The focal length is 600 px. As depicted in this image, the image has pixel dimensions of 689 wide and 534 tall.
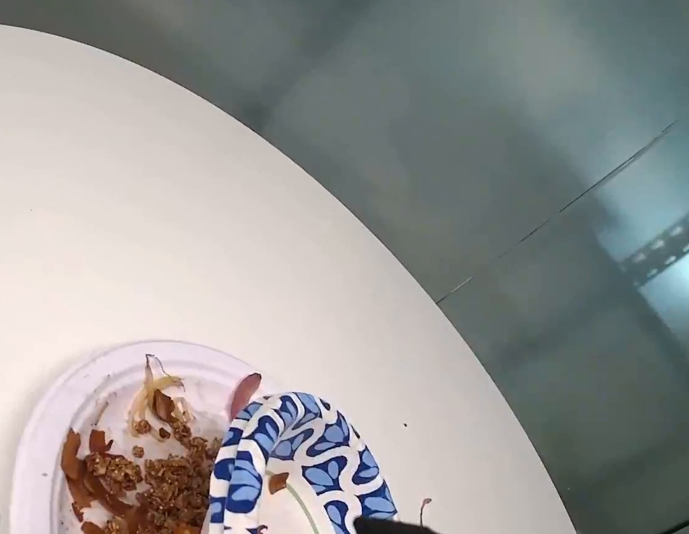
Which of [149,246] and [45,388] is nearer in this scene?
[45,388]

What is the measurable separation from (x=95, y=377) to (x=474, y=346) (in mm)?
1042

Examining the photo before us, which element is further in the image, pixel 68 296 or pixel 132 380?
pixel 68 296

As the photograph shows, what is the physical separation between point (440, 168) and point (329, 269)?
397 mm

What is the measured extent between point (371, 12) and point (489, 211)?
0.373m

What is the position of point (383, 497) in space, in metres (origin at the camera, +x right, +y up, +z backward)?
(0.026, -0.126, -0.331)

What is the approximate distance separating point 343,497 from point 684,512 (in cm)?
183.7

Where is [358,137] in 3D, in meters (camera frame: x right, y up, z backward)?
(0.025, 0.195, -0.959)

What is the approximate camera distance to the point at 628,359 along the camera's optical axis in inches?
52.03

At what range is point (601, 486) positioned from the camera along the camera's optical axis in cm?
162.5

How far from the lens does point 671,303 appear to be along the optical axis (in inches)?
48.40

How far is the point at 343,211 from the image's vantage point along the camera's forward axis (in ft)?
2.786

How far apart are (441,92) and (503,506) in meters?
0.579

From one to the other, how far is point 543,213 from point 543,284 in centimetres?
15.6

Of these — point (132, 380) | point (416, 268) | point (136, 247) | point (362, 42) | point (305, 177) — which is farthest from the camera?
point (416, 268)

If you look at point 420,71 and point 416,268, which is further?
point 416,268

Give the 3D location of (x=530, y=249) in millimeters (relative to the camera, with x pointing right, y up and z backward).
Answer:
(318, 31, -1108)

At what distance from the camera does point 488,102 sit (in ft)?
3.102

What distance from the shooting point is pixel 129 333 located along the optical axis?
345 millimetres

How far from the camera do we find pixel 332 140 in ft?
3.136

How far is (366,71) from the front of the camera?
2.956ft

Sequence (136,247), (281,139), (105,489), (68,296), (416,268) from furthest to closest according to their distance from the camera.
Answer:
1. (416,268)
2. (281,139)
3. (136,247)
4. (68,296)
5. (105,489)

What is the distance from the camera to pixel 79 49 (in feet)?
1.832
